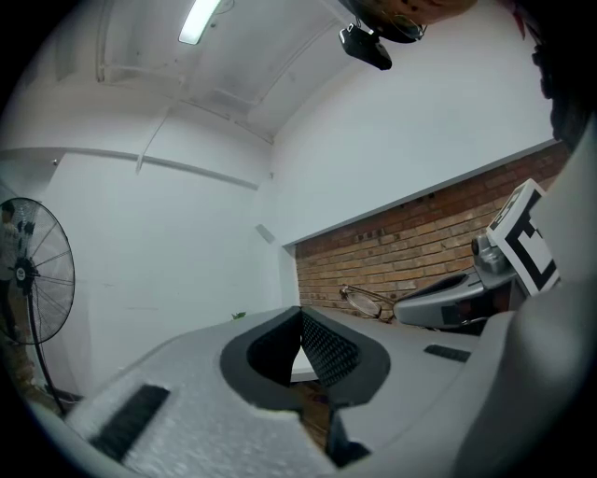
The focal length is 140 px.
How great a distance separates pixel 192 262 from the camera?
38.57 inches

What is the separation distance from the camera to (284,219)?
142.8 cm

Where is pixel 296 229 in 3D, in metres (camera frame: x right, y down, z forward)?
(-0.026, -0.084, 1.272)

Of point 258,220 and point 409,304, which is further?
point 258,220

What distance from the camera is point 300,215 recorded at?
1242mm

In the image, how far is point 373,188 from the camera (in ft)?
2.538

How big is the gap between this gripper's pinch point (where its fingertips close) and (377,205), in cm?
81.8

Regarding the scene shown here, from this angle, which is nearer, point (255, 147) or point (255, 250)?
point (255, 250)

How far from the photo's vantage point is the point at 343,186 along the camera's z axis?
0.935 m

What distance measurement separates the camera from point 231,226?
1.295 meters

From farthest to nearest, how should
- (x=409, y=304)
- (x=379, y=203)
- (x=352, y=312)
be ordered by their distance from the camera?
(x=352, y=312) → (x=379, y=203) → (x=409, y=304)

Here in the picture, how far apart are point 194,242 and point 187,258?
144 mm

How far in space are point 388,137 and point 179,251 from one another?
1724 millimetres

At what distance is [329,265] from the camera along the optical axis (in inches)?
44.84

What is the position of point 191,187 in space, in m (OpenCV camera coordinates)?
(-1.019, -0.488, 1.105)

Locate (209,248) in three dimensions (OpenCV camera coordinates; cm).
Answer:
(-77.8, 9.0, 110.2)

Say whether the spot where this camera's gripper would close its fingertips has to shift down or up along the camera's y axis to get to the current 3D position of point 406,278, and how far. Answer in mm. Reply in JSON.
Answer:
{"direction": "down", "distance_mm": 185}

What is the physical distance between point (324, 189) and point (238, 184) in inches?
38.92

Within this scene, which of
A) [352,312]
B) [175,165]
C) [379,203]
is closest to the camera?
[379,203]

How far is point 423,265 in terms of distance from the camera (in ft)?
2.095

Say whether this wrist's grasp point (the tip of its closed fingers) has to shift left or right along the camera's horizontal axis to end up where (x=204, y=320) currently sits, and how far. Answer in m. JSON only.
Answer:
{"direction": "left", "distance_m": 0.758}

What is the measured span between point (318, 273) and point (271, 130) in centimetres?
221.3

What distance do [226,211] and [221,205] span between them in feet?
0.242

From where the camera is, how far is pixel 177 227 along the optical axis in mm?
960

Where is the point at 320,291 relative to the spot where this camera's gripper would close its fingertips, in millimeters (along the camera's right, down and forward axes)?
(178, 412, 1065)

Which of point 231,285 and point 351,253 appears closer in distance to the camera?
point 351,253

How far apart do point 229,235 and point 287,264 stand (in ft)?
2.080
